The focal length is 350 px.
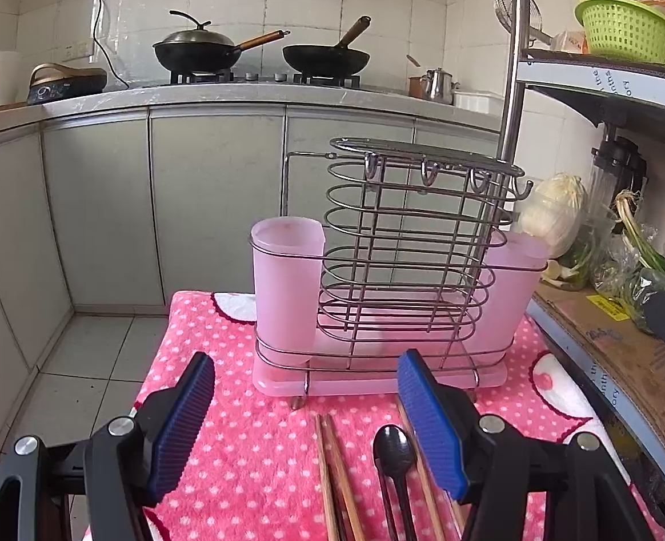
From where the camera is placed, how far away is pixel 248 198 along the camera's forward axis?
1.015 meters

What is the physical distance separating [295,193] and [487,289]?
32.00 inches

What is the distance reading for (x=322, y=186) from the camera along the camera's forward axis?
104.4 cm

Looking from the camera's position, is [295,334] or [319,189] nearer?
[295,334]

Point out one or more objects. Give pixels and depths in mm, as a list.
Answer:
- pink polka-dot cloth (255, 480): 245 mm
- black spoon (395, 452): 275 mm

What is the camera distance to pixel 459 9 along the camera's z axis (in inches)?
47.40

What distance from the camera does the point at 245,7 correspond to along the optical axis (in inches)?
45.69

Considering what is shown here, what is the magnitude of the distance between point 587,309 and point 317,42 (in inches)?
56.36

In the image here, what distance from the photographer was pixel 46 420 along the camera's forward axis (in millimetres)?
660

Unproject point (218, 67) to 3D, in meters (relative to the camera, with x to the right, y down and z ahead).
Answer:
(-0.387, -0.712, 1.031)

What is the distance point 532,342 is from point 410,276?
2.793 ft

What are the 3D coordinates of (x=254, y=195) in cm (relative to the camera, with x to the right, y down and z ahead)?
(-23.1, -22.5, 101.2)

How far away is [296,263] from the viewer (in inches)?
10.50

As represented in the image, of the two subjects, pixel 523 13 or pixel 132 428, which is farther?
pixel 523 13

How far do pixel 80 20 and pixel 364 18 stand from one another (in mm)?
1305

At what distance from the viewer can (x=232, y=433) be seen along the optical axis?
28.4 cm

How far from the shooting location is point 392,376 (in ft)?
1.070
